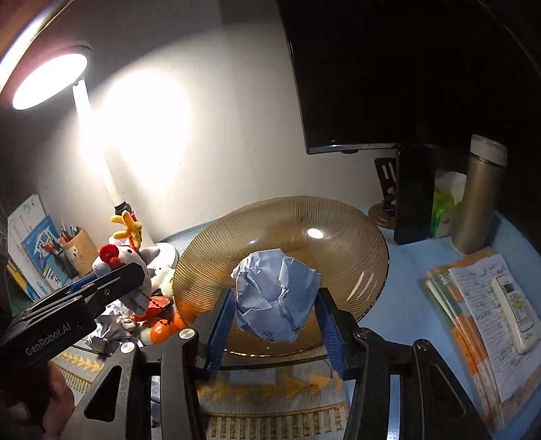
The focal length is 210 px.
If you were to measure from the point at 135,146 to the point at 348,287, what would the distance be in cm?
45.1

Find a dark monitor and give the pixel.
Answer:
[388, 74]

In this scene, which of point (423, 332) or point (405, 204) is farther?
point (405, 204)

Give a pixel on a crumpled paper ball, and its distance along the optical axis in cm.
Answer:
[275,297], 10.6 cm

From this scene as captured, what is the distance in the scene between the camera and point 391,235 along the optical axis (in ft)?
1.114

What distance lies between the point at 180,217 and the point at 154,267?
149 mm

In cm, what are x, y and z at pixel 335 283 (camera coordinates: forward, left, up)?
(26.8, -8.4, -5.8)

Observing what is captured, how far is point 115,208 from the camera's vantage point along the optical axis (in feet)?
1.058

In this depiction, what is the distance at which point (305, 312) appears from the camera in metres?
0.105

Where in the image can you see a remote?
[513, 305]

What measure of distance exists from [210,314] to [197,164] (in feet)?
1.128

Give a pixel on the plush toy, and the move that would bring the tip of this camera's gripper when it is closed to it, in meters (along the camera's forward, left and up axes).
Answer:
(125, 253), offset (0.002, 0.114, 0.026)

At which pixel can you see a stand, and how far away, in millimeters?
(386, 181), 333 millimeters

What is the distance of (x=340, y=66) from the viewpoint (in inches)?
7.09

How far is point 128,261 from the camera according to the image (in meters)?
0.130

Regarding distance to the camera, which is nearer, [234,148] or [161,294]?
[161,294]

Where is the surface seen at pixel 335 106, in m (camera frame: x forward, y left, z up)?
(0.216, -0.079, 0.169)

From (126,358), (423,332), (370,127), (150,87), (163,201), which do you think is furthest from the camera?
(163,201)

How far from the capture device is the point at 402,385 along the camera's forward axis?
0.055 m

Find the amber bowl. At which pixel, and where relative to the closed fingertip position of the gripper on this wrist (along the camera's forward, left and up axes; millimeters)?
(338, 237), offset (178, -99, 41)

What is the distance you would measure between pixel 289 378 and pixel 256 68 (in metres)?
0.446

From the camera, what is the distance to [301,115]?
230mm

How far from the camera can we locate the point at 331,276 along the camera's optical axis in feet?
0.925
